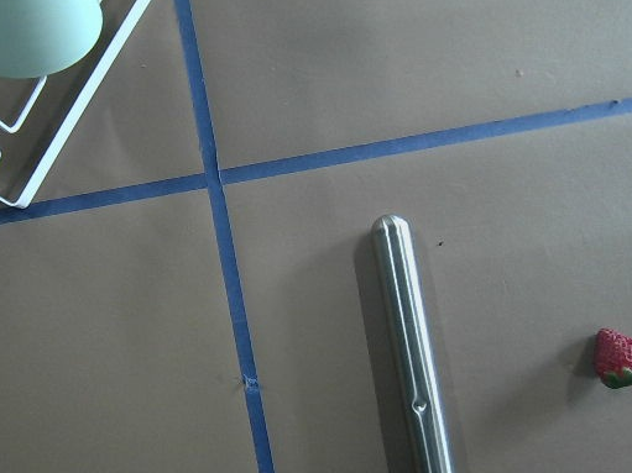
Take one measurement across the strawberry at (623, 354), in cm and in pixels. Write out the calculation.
Real size ≈ 3.2 cm
Endpoints: (623, 335), (623, 385)
Size in the image = 385 - 335 = 50 px
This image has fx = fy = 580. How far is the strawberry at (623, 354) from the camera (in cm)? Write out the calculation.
Distance = focal length × real size / size in the image = 580 × 3.2 / 50 = 37.1 cm
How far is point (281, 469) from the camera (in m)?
0.368
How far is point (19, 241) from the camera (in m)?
0.366
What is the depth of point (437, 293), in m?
0.370
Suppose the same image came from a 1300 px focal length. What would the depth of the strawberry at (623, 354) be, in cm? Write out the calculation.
Distance = focal length × real size / size in the image = 1300 × 3.2 / 50 = 83.2 cm
